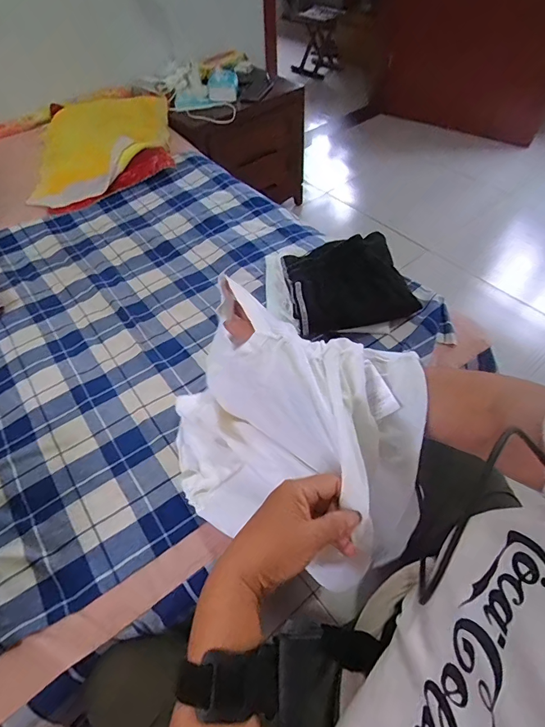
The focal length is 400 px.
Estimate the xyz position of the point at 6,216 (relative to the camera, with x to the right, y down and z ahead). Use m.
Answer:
(-0.725, -0.400, 1.085)

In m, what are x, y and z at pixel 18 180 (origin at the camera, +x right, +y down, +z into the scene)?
(-0.731, -0.527, 1.145)

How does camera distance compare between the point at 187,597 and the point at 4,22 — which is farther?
the point at 4,22

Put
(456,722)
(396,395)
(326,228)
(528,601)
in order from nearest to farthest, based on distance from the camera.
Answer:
1. (456,722)
2. (528,601)
3. (396,395)
4. (326,228)

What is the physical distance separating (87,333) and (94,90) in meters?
1.06

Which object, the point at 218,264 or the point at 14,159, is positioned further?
the point at 14,159

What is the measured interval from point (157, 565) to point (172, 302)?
507 mm

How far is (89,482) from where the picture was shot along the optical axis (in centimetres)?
59.7

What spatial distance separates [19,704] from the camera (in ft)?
1.50

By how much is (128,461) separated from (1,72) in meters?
1.34

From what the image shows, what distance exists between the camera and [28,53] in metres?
1.21

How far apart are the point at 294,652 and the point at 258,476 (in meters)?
0.20

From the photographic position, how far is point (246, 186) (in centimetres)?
104.4

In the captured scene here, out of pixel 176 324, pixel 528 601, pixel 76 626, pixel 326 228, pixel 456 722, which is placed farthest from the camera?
pixel 326 228

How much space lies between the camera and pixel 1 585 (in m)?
0.51

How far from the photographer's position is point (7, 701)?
0.46 metres

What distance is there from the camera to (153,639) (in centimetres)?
53.0

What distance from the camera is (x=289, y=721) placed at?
43.1 centimetres

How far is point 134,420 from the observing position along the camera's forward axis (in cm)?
65.7

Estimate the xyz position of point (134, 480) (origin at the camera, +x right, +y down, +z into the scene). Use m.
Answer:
(-0.207, 0.174, 0.596)

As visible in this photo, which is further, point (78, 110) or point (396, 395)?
point (78, 110)

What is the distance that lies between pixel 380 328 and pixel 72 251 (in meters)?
0.73

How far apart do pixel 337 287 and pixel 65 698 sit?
691 mm
